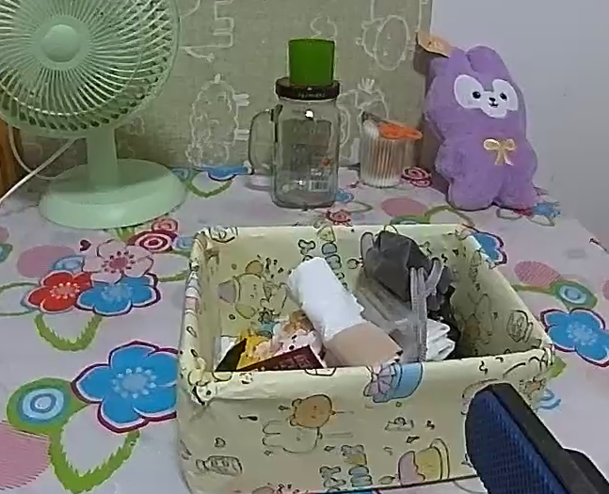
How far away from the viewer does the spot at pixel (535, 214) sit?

Depth: 68 cm.

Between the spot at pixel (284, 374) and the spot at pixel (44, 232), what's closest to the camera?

Closer: the spot at pixel (284, 374)

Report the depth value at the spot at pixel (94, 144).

Roughly 61 cm from the viewpoint.

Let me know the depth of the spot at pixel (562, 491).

Roughly 8 cm.

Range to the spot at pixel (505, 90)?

I'd estimate 69 cm.

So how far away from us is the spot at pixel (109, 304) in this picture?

About 47 cm.

